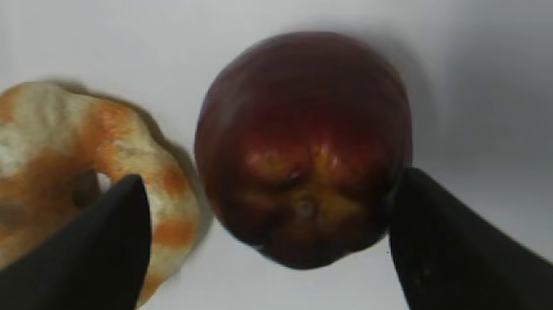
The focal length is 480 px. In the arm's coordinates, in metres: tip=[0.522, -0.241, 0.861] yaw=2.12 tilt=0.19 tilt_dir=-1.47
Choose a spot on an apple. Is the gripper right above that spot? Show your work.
Apple: pixel (304, 147)
Spot straight below the gripper: (273, 205)
Offset right in the image ~ 0.007 m
Offset up in the image ~ 0.016 m
Image right, in the arm's axes = (cos(yaw), sin(yaw)) = (cos(2.12), sin(2.12)) = (-0.522, 0.853)
Image up, in the arm's axes = (-sin(yaw), cos(yaw)) = (-0.853, -0.522)
Move = offset right * image right + offset up * image up = 0.007 * (-0.522, 0.853) + 0.016 * (-0.853, -0.522) = (-0.017, -0.002) m
New position = tip + move = (0.522, -0.241) + (-0.017, -0.002) = (0.505, -0.243) m
Length of the move = sqrt((-0.017)**2 + (-0.002)**2) = 0.017 m
Lined up (within 0.02 m)? 0.017 < 0.02, so yes
